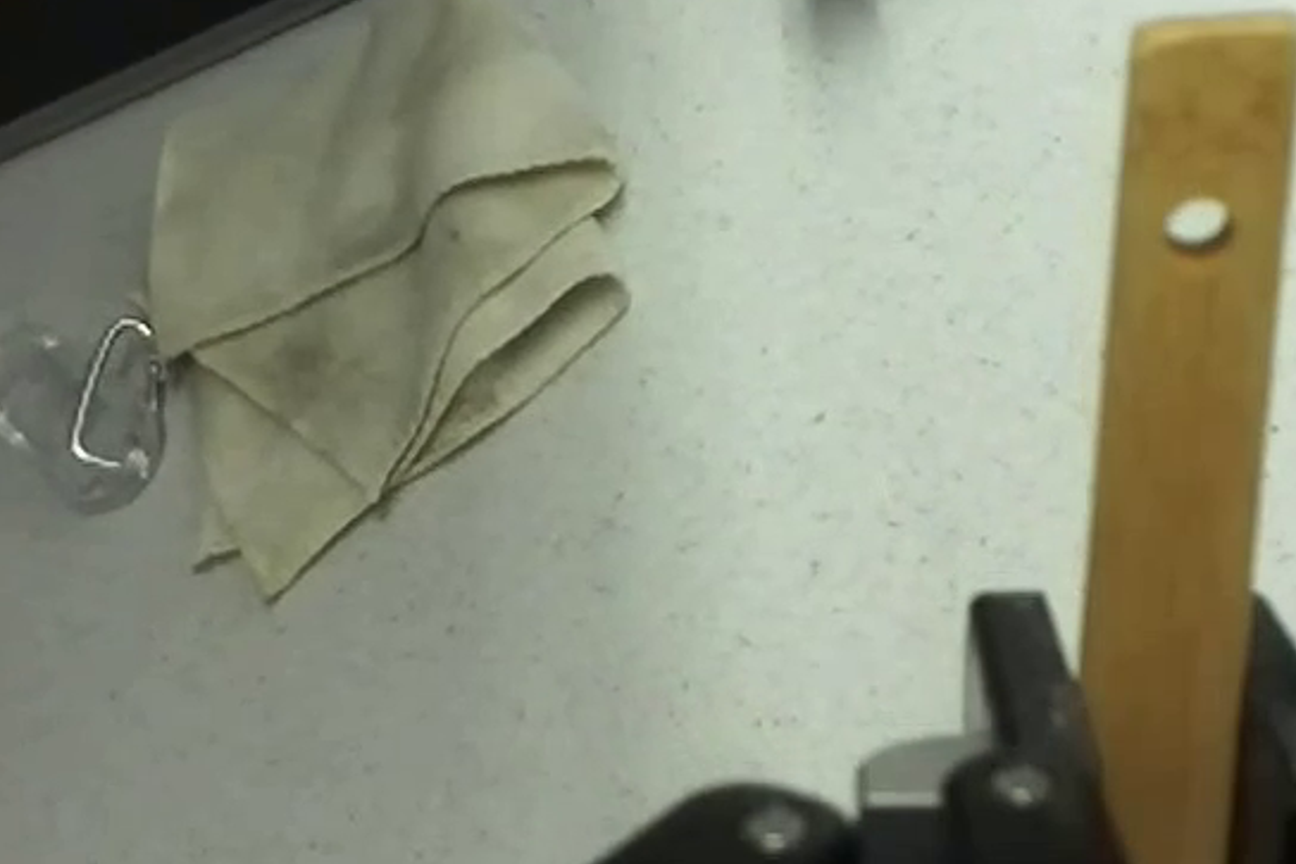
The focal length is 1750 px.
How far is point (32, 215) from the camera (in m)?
0.611
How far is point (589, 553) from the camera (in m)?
0.429
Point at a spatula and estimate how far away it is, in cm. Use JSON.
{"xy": [1194, 384], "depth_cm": 13.5}
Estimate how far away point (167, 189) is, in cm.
55.5
